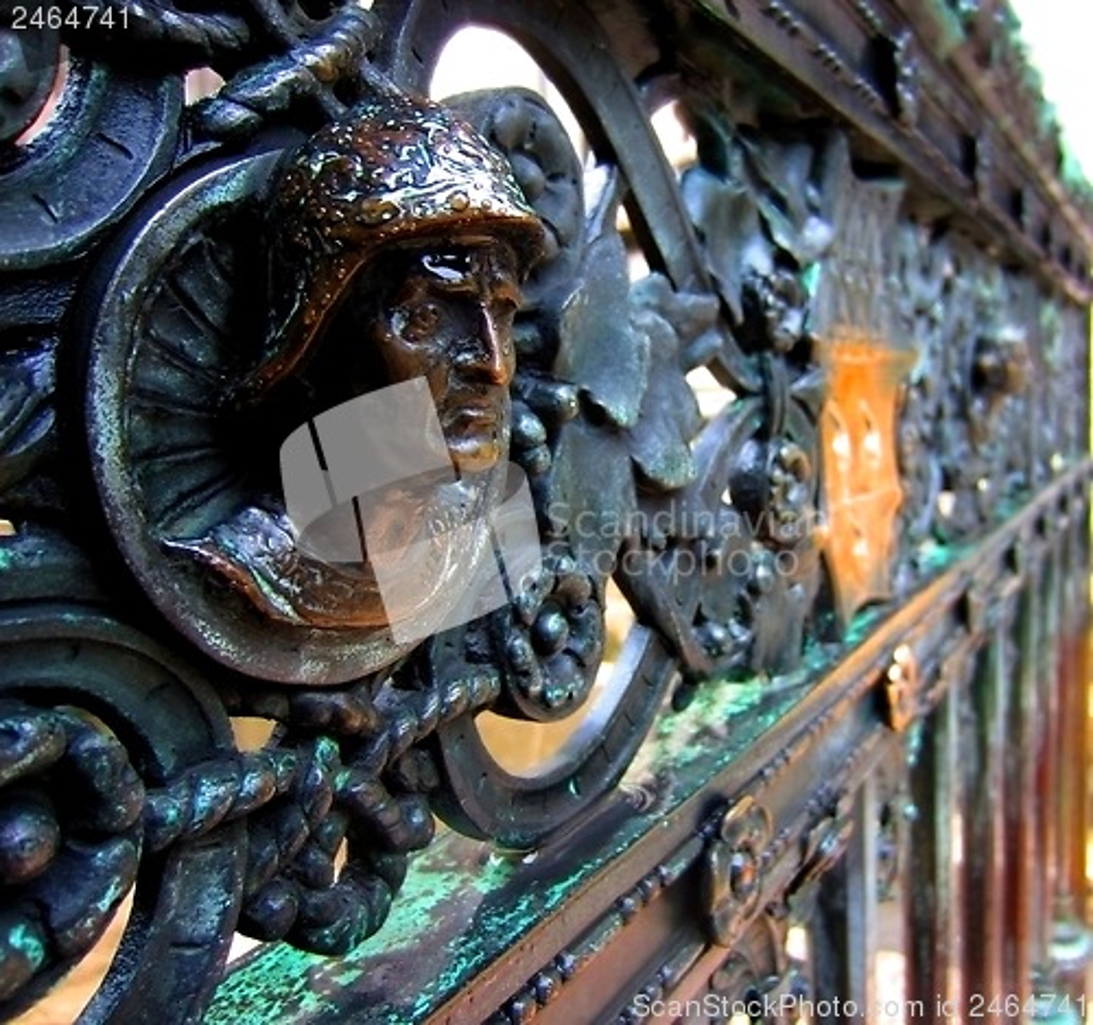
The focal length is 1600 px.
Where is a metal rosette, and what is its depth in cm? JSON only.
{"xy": [186, 427], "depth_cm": 56.2}
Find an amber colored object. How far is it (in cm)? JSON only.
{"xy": [860, 466], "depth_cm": 112.0}
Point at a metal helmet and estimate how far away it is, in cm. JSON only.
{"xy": [377, 210], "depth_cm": 54.3}
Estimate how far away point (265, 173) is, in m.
0.57
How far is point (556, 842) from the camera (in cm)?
73.7
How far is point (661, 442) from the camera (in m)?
0.81
